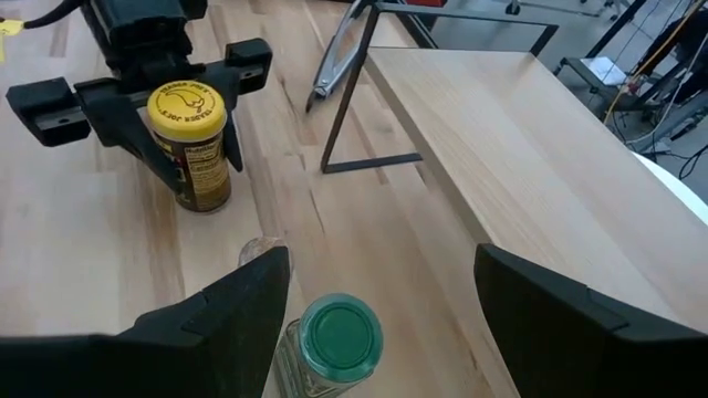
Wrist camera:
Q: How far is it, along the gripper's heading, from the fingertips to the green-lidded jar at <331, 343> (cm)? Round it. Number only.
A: 5
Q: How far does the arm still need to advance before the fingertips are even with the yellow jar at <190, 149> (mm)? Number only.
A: 151
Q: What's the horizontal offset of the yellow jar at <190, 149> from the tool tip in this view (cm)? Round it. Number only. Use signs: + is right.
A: -12
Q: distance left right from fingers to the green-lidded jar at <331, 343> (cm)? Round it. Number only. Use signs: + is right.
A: -2
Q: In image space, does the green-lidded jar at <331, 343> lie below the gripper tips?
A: yes
